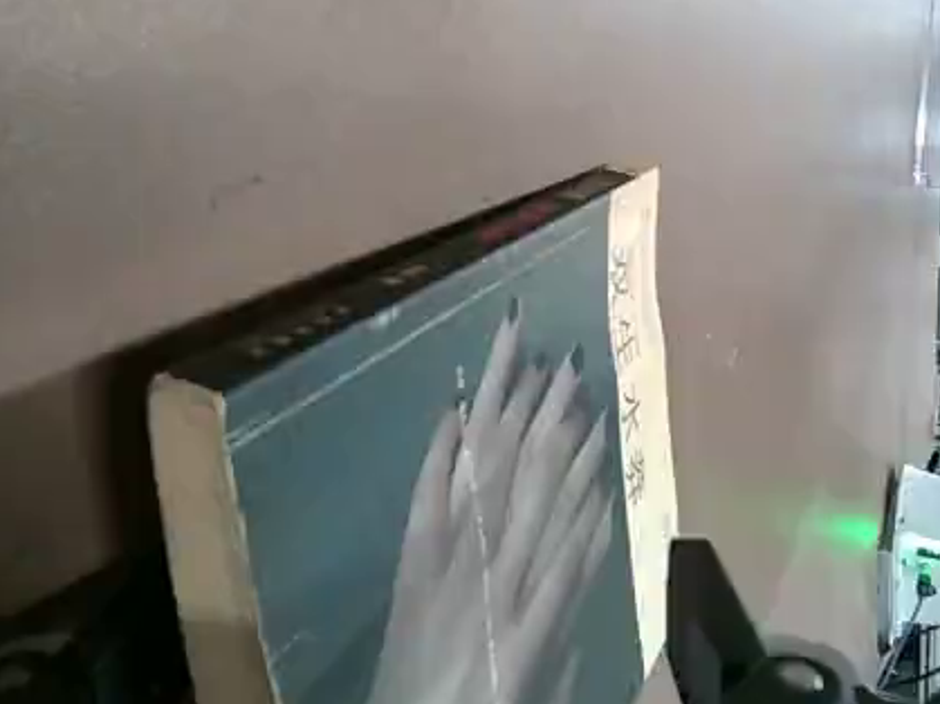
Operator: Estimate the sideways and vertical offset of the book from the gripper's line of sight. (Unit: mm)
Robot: Left 4 mm / up 15 mm.
